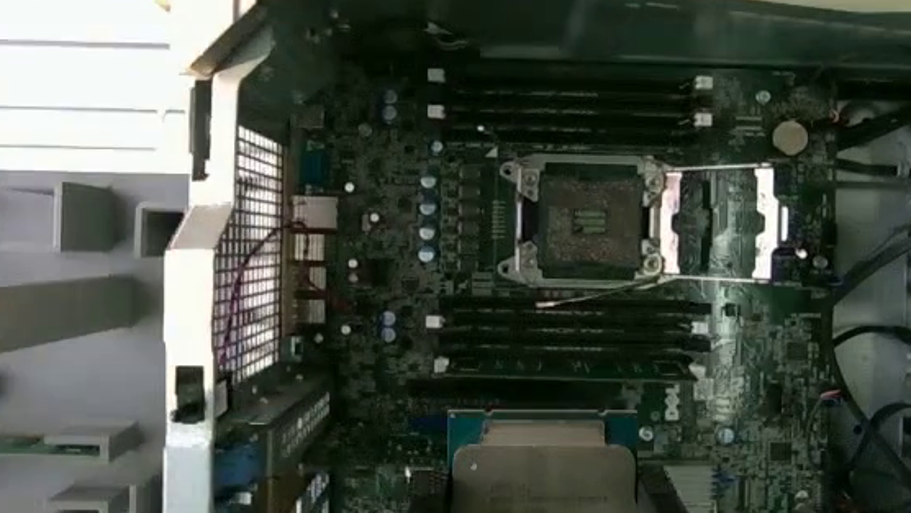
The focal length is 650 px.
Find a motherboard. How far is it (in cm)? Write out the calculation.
Location: (559, 235)
Edges: (296, 293), (818, 317)
Size in pixels = √((818 - 296)² + (317 - 293)²) = 523 px
Physical size ≈ 29.5 cm
Depth = focal length × physical size / size in pixels = 650 × 29.5 / 523 = 36.7 cm
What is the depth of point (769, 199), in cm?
32.8
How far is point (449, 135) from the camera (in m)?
0.37
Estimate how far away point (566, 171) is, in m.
0.37
